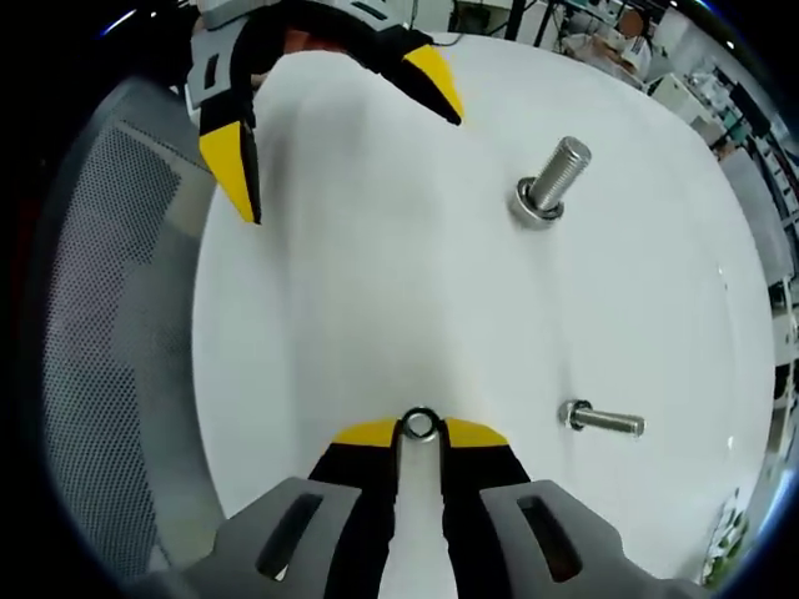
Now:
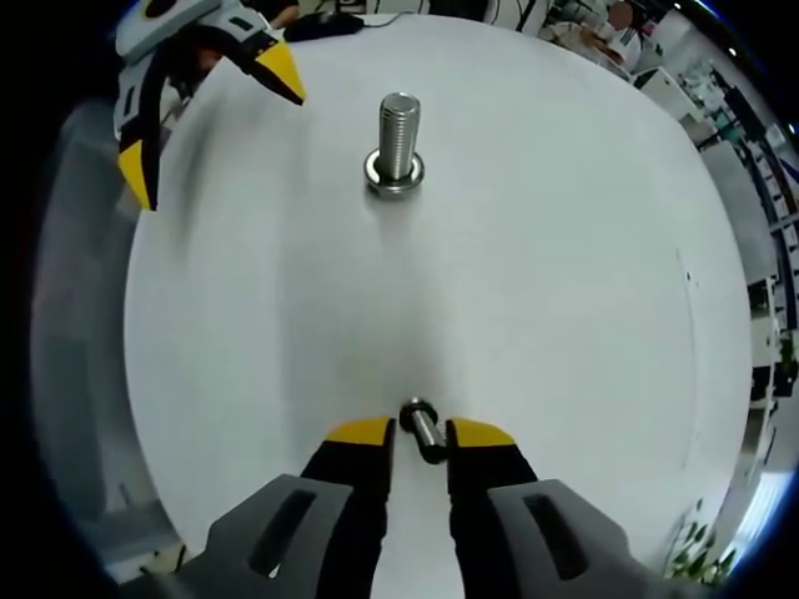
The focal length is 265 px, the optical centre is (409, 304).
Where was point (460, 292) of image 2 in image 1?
[593, 316]
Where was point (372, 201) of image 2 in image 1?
[519, 229]
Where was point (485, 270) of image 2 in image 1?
[607, 295]
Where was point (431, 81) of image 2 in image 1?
[522, 109]
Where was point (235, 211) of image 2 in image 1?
[359, 226]
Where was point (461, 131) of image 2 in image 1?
hidden
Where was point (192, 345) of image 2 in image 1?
[313, 382]
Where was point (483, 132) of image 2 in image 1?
hidden
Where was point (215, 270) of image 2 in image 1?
[343, 293]
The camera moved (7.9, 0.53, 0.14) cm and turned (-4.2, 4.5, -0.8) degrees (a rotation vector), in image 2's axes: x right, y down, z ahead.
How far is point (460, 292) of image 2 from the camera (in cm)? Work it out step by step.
Same point in image 1: (593, 316)
Lens distortion: too large to triangulate
Depth ≈ 14.9 cm
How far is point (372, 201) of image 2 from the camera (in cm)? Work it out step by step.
Same point in image 1: (519, 229)
Lens distortion: too large to triangulate
Depth ≈ 15.5 cm
